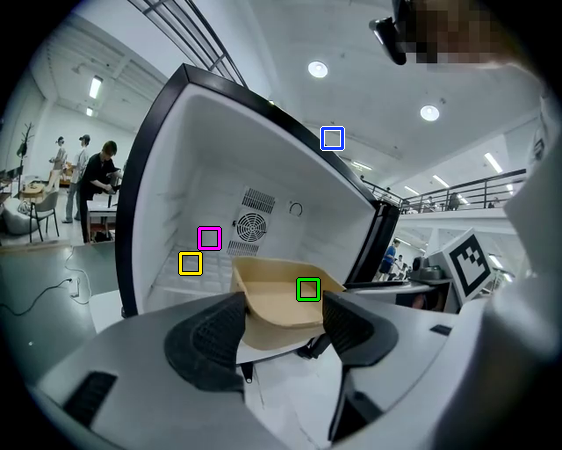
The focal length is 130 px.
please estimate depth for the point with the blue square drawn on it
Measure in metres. Roughly 4.655 metres
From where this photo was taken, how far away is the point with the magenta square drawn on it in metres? Roughly 0.313 metres
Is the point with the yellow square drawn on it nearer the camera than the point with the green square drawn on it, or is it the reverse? The point with the green square drawn on it
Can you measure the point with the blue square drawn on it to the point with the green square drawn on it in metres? Roughly 6.147 metres
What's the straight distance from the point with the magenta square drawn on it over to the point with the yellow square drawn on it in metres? Roughly 0.095 metres
